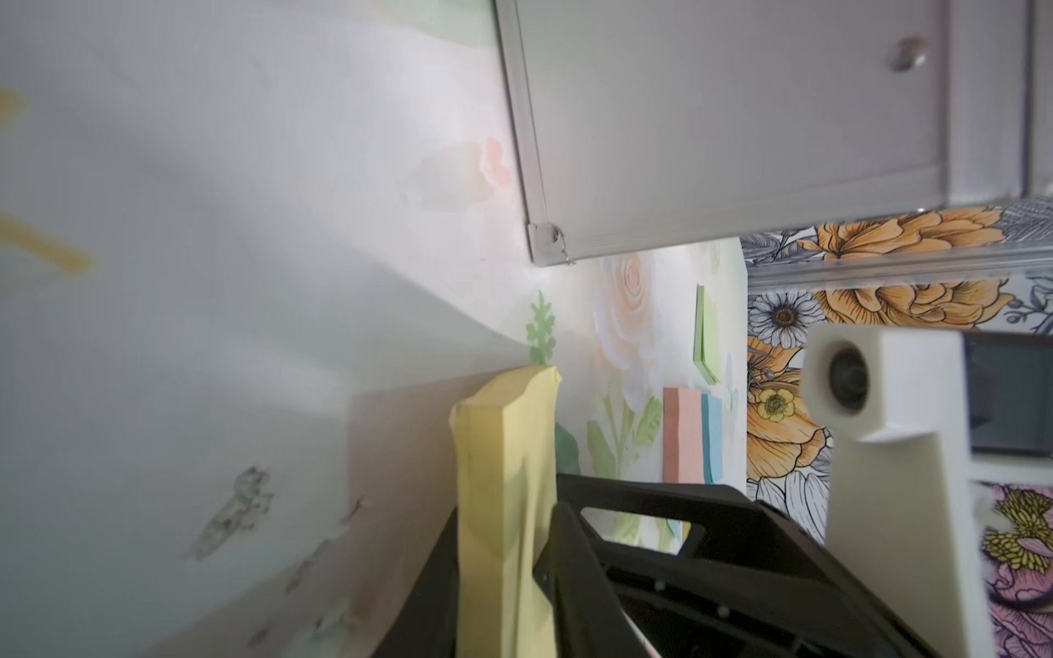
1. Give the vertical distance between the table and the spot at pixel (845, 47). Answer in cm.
9.2
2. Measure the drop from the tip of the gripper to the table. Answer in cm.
2.3
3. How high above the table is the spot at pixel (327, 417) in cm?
0.0
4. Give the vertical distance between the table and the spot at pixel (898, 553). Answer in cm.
10.4
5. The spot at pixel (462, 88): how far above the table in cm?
0.0
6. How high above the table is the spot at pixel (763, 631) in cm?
7.3
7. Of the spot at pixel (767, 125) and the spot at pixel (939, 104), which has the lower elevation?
spot at pixel (767, 125)
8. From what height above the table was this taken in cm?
8.3
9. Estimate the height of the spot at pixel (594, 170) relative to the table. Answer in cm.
3.0
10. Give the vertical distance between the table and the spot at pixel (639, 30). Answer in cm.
4.9
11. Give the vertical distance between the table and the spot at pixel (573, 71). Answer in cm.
2.7
